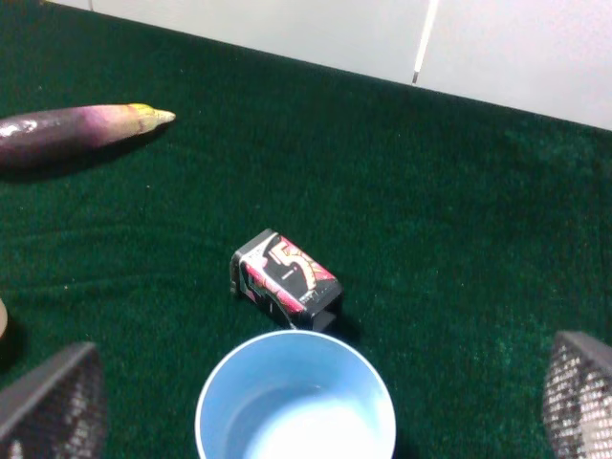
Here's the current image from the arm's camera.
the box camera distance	414 mm
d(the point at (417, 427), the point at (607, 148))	388 mm
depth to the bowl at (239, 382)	358 mm
